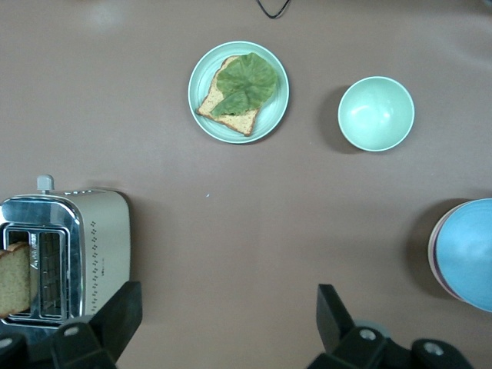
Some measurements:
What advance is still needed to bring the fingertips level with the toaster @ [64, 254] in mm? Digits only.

298

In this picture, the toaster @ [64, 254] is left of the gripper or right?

left

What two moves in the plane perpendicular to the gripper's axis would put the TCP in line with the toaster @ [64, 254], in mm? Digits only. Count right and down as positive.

-281, 69

